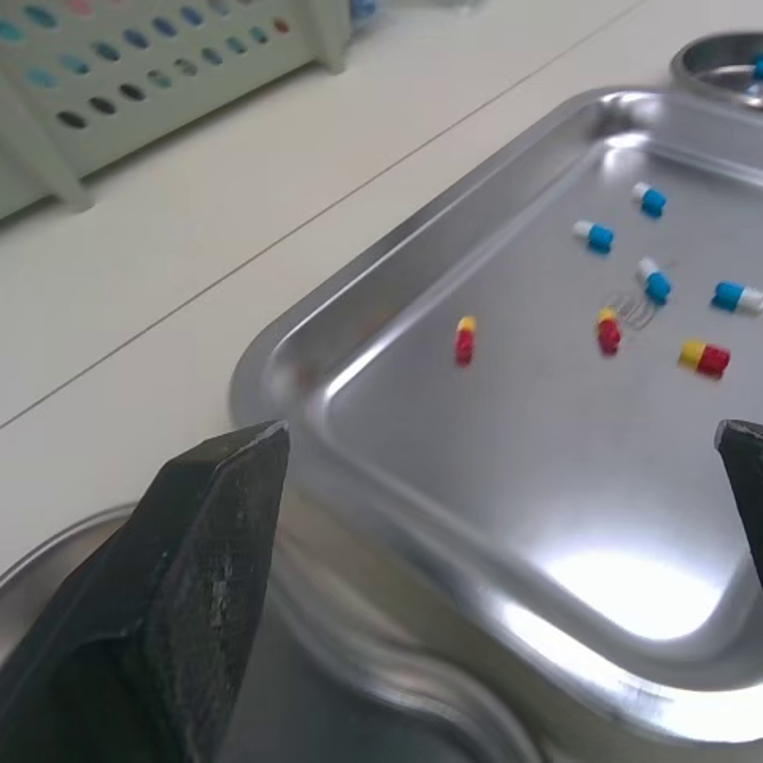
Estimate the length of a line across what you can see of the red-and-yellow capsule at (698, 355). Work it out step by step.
Actual size ≈ 1.7 cm
Edge pixels: (682, 351), (726, 364)
Size in pixels = √((726 − 682)² + (364 − 351)²) = 46 px
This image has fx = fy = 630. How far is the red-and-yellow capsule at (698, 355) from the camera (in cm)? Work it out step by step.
Distance from the camera = focal length × actual size ÷ size in pixels = 630 × 1.7 ÷ 46 = 23.3 cm
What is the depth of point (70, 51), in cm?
30.3
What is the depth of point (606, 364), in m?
0.250
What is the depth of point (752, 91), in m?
0.387
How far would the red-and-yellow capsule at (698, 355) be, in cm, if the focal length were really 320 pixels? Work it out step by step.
Distance from the camera = focal length × actual size ÷ size in pixels = 320 × 1.7 ÷ 46 = 11.8 cm
